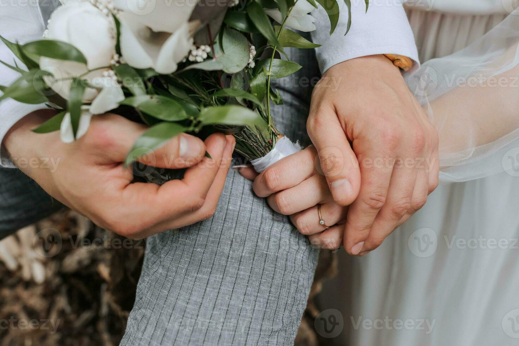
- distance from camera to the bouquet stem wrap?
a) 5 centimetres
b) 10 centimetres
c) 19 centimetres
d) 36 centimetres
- d) 36 centimetres
